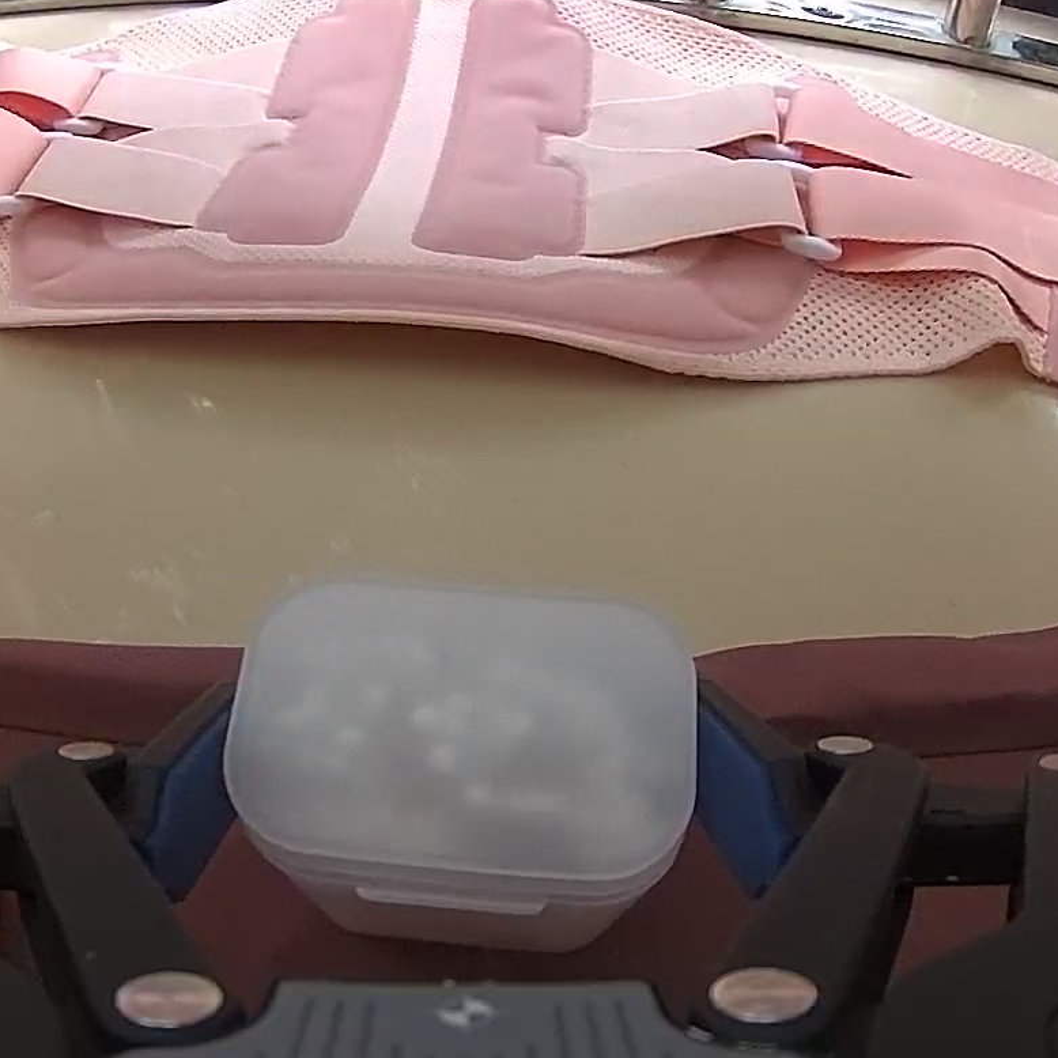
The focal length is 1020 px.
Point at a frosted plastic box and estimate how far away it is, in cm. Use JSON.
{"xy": [458, 769], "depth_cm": 12.3}
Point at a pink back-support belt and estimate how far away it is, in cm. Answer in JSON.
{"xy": [465, 148], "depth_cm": 35.4}
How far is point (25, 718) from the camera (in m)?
0.21
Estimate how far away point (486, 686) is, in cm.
12.8
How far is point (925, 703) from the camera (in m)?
0.20
